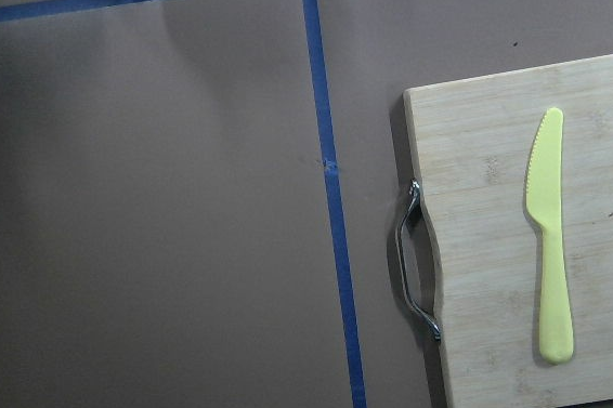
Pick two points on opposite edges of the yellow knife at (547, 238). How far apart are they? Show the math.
Actual size ≈ 16.4 cm
Edges: (542, 121), (554, 363)
Apparent size = √((554 - 542)² + (363 - 121)²) = 242 px
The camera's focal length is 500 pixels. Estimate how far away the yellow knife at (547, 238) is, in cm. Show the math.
Depth = focal length · actual size / apparent size = 500 · 16.4 / 242 = 33.9 cm
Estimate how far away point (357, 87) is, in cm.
34.5
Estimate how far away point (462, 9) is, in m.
0.340
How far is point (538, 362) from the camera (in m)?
0.344
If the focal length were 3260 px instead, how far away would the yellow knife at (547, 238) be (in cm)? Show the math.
Depth = focal length · actual size / apparent size = 3260 · 16.4 / 242 = 220.9 cm
